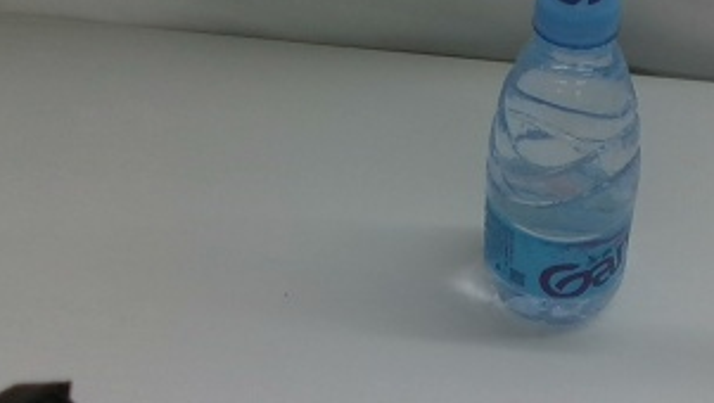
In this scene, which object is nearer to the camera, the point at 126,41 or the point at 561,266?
the point at 561,266

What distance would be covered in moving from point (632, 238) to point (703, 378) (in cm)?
8.4

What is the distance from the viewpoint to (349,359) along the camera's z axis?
1.550 feet

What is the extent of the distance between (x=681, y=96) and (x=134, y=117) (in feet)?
0.98

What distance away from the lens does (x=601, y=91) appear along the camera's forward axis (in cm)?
40.7

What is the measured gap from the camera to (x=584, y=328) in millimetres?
477

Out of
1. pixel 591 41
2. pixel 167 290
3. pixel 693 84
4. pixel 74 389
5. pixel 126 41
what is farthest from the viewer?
pixel 126 41

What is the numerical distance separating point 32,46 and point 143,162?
0.406ft

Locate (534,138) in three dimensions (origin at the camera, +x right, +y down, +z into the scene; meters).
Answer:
(0.070, -0.025, 0.421)

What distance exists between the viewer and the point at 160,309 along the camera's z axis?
1.631 ft

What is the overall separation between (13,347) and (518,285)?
21.8cm

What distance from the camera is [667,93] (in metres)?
0.59

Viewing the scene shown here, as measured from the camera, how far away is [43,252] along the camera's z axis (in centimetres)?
52.4

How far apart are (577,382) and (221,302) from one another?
0.16m

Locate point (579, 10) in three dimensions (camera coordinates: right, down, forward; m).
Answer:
(0.078, -0.068, 0.372)

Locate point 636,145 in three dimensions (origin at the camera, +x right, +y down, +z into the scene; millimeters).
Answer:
(116, -23, 437)

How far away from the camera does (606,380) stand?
45.8 cm

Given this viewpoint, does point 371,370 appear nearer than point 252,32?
Yes

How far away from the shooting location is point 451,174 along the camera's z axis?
1.816 feet

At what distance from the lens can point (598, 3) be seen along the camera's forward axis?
0.37 metres

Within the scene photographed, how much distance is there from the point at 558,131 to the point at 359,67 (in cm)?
22.0

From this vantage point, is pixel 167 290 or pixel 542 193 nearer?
pixel 542 193

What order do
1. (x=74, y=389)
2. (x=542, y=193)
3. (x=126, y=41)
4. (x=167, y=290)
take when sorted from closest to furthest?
(x=542, y=193) → (x=74, y=389) → (x=167, y=290) → (x=126, y=41)
